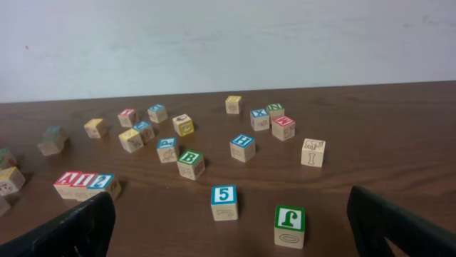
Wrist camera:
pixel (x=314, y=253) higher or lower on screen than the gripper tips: lower
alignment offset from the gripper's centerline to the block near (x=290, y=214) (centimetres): right 6.8; down 11.5
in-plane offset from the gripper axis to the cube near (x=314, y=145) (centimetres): right 12.8; down 9.3
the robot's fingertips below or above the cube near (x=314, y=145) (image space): below
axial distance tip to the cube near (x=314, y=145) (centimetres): 22.4
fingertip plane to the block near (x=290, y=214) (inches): 4.5
